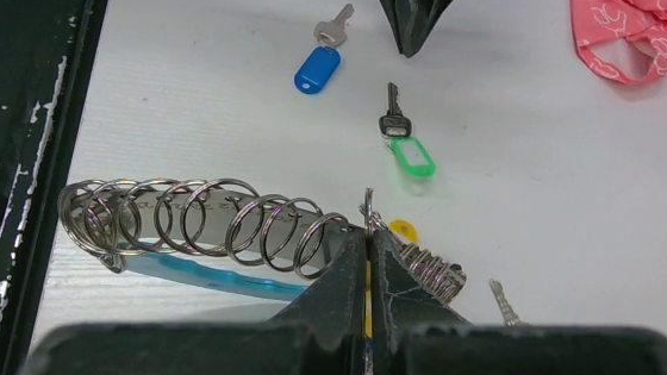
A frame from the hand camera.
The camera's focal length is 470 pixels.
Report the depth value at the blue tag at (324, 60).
35.0 cm
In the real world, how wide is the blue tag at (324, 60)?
2.1 cm
